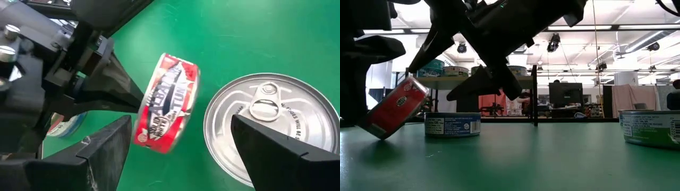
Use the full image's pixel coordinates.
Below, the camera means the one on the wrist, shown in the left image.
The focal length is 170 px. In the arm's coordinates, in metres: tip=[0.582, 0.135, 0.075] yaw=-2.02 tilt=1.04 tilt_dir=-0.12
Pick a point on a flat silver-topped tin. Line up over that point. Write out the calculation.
Flat silver-topped tin: pixel (271, 122)
Spot straight below the gripper: (206, 142)
Gap right in the image ≈ 0.049 m
Gap up in the image ≈ 0.007 m
Image right, in the arm's axes = (cos(yaw), sin(yaw)) = (cos(-2.02), sin(-2.02)) = (-0.434, -0.901)
Image up, in the arm's axes = (-sin(yaw), cos(yaw)) = (0.901, -0.434)
Move = gap right × image right + gap up × image up = 0.049 × (-0.434, -0.901) + 0.007 × (0.901, -0.434) = (-0.015, -0.047) m
Goal = tip + move = (0.582, 0.135) + (-0.015, -0.047) = (0.567, 0.088) m
Distance to move = √((-0.015)² + (-0.047)²) = 0.049 m
Lined up to begin with (within 0.02 m)? 0.049 ≥ 0.02, so no
